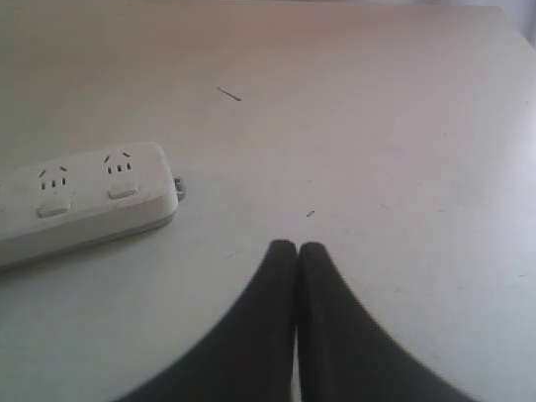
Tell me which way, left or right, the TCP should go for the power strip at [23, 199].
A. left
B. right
A
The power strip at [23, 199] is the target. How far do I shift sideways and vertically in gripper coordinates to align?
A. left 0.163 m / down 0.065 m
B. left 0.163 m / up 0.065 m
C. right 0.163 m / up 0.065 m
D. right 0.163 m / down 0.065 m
A
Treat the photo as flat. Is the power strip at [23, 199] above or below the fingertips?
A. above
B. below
A
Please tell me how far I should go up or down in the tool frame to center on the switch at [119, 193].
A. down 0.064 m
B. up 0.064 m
A
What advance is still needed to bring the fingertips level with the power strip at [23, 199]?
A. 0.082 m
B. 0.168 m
B
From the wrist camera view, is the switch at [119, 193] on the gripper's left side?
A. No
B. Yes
B
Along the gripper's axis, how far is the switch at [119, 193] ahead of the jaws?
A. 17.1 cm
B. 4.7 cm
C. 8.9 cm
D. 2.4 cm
A
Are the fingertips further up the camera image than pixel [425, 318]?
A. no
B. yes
B
